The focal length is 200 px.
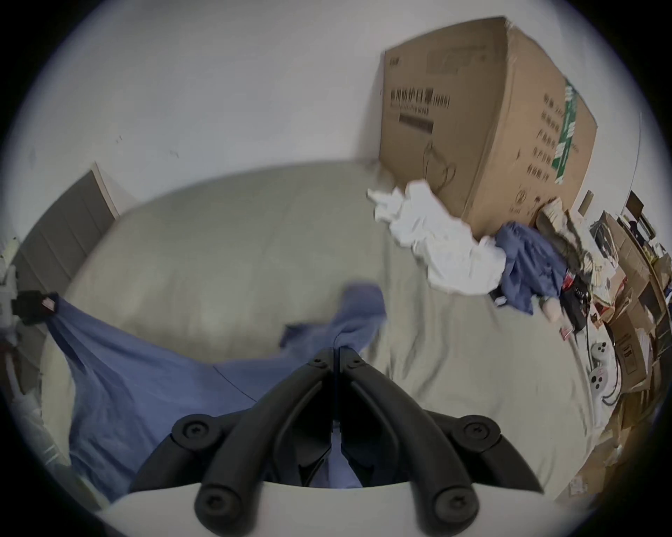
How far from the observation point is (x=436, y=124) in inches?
13.87

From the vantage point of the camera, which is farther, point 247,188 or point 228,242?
point 247,188

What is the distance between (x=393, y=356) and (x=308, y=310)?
0.134m

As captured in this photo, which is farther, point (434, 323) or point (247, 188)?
point (247, 188)

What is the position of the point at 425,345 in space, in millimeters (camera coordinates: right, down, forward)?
(123, 104, 241)

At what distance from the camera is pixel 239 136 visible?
0.641 metres

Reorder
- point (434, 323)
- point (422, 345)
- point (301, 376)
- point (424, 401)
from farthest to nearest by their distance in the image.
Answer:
point (434, 323) → point (422, 345) → point (424, 401) → point (301, 376)

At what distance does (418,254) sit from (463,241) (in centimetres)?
9.1

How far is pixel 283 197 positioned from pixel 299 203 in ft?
0.215

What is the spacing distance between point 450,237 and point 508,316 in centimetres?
18.1

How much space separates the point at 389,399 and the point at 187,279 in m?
0.407

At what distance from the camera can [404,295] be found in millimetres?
299

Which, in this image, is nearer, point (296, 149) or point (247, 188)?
point (247, 188)

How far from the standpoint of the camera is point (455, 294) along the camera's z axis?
294 mm

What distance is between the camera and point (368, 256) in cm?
35.9

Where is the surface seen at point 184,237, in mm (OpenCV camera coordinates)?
(-397, -84, 421)

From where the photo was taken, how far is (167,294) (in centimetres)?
29.6

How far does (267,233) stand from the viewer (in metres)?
0.409

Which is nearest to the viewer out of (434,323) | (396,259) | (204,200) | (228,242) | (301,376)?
(301,376)

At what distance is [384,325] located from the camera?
0.265m

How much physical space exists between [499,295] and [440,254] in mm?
147

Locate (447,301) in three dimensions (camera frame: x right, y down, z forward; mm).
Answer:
(180, 52, 286)

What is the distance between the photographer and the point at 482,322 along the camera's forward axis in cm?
25.7
